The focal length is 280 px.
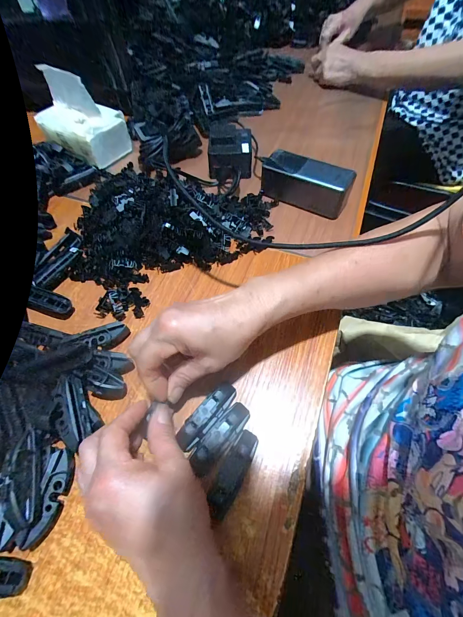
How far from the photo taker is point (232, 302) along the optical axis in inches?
9.59

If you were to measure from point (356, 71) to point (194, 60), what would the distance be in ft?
1.294

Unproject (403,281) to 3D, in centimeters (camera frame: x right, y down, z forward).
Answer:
(16.8, -2.6, 27.2)

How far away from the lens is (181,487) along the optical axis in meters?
0.202

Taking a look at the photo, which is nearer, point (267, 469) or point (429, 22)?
point (267, 469)

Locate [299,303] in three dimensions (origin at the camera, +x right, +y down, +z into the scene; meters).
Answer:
(0.061, -0.004, 0.250)

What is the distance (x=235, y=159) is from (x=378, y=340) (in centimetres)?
41.6

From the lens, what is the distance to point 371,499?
0.260m

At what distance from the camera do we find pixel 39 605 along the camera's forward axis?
0.214 meters

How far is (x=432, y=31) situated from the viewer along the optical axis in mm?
630

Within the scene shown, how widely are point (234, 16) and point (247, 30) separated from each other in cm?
5.6

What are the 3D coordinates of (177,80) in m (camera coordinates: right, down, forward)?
(-0.119, -0.508, 0.620)

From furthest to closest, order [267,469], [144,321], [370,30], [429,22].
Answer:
[370,30]
[429,22]
[144,321]
[267,469]

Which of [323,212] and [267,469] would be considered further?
[323,212]

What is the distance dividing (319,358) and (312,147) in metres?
0.442

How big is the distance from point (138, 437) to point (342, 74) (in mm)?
816

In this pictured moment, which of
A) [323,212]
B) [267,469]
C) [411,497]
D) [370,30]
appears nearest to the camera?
[411,497]

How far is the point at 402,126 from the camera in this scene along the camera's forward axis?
28.00 inches

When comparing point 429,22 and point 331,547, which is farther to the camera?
point 429,22

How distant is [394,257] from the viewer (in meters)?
0.264

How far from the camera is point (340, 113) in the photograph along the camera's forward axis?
0.610m

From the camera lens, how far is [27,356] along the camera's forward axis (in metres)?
0.302

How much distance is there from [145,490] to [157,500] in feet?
0.036
